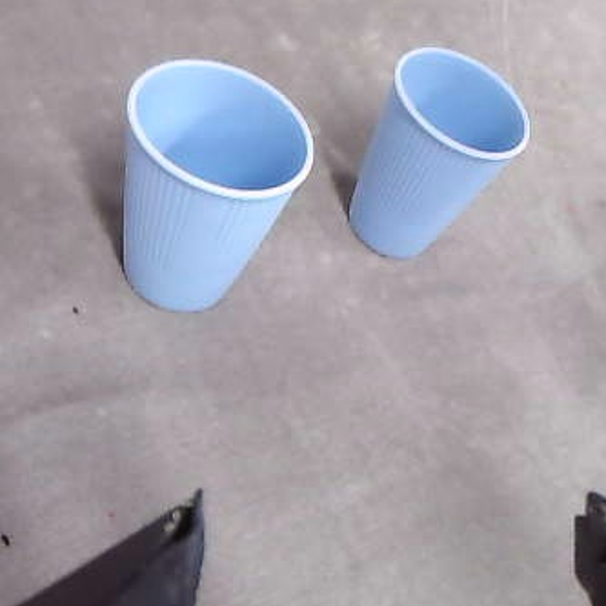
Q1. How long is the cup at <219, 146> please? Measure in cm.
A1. I'd guess 11.7 cm.

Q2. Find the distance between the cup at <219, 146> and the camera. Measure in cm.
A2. Its depth is about 42.2 cm.

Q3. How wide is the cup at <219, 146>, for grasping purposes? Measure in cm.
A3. Something like 7.8 cm.

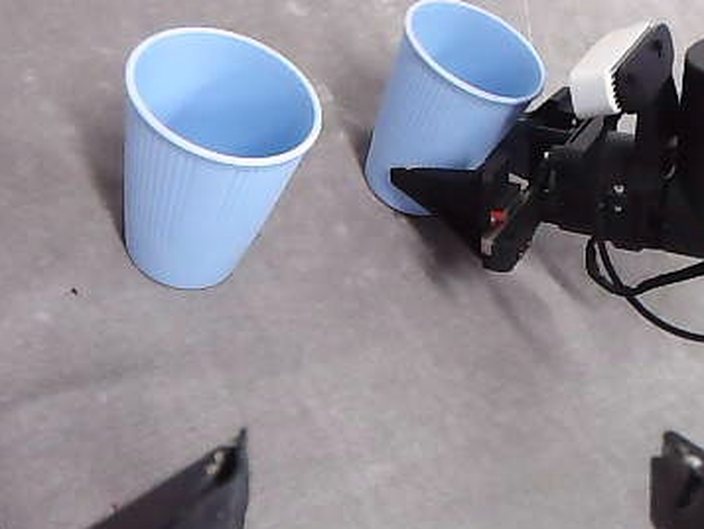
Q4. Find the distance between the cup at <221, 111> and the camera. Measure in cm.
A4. Its depth is about 43.8 cm.

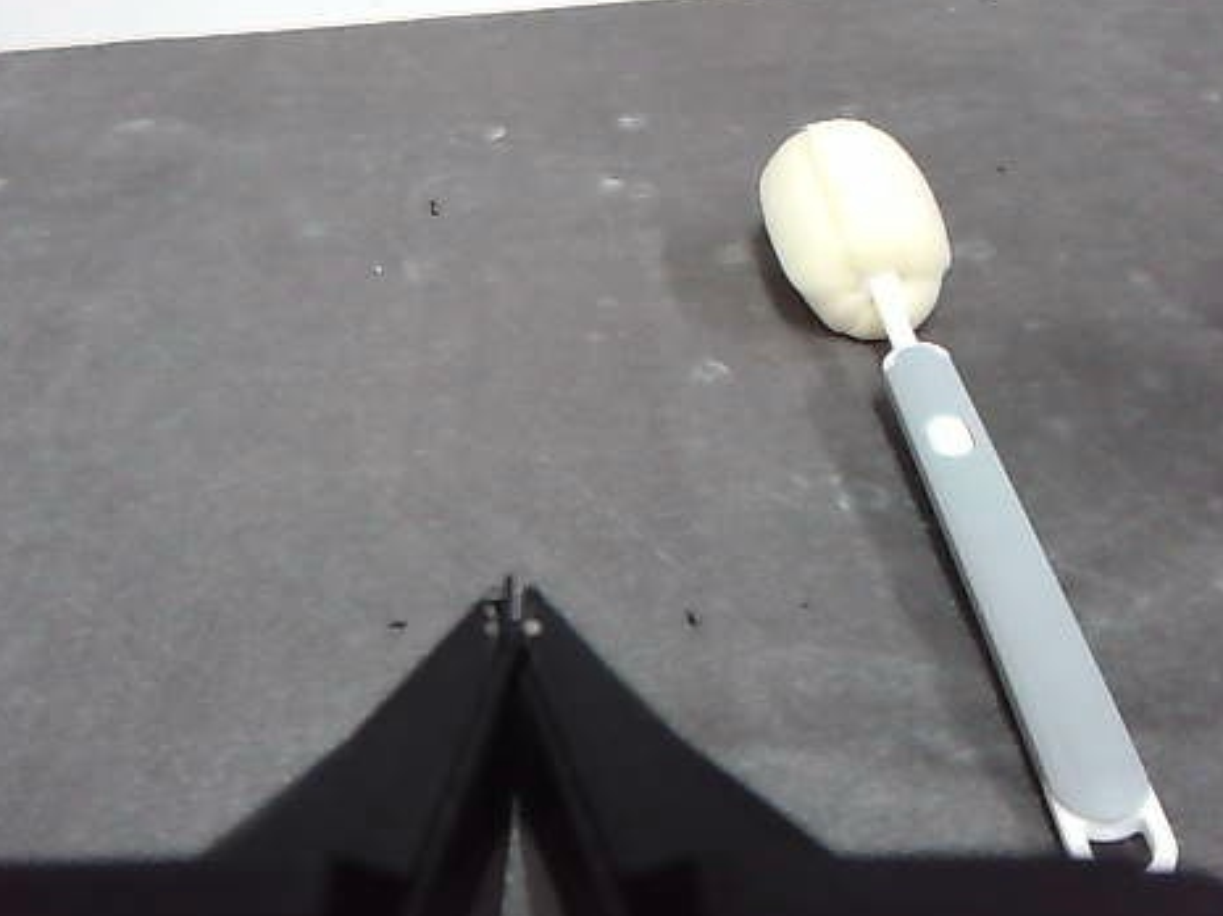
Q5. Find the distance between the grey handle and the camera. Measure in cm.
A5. Its depth is about 23.3 cm.

